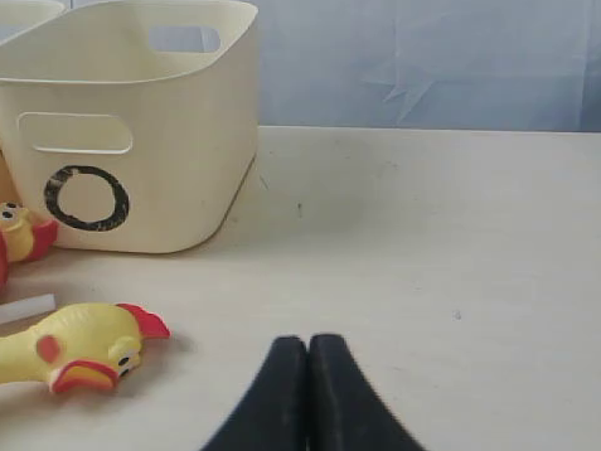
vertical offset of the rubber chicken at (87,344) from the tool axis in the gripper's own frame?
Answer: Down 119 mm
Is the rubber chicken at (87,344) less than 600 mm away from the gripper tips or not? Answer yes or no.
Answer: Yes
